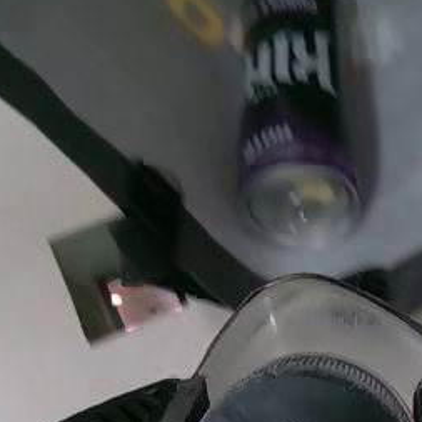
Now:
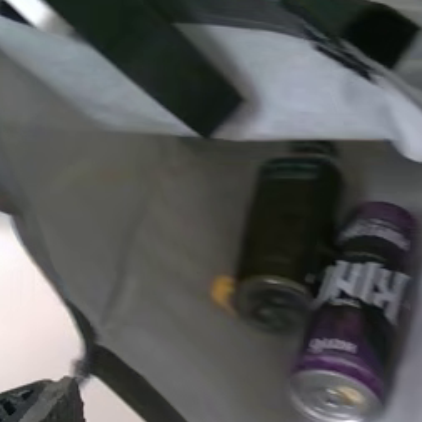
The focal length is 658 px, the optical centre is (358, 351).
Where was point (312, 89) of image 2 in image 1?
out of view
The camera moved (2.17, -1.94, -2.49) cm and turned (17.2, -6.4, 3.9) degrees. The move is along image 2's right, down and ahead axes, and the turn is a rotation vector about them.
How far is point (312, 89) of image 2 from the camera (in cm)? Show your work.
Same point in image 1: out of view, so can't triangulate
Depth ≈ 24.7 cm
